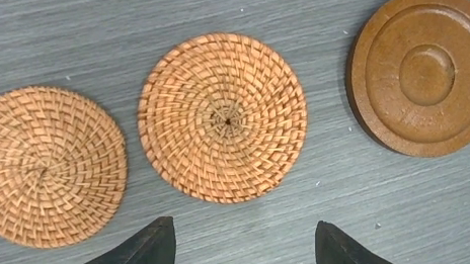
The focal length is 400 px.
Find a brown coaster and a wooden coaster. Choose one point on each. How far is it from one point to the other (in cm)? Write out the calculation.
Brown coaster: at (43, 165), depth ≈ 24.0 cm
Wooden coaster: at (425, 74), depth ≈ 26.6 cm
Difference across the image ≈ 25.2 cm
Depth difference = 26.6 − 24.0 = 2.6 cm
Total distance = √(difference across the image² + depth difference²) = √(25.2² + 2.6²) = 25.3 cm
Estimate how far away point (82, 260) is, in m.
0.256
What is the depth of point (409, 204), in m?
0.281
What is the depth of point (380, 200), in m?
0.277
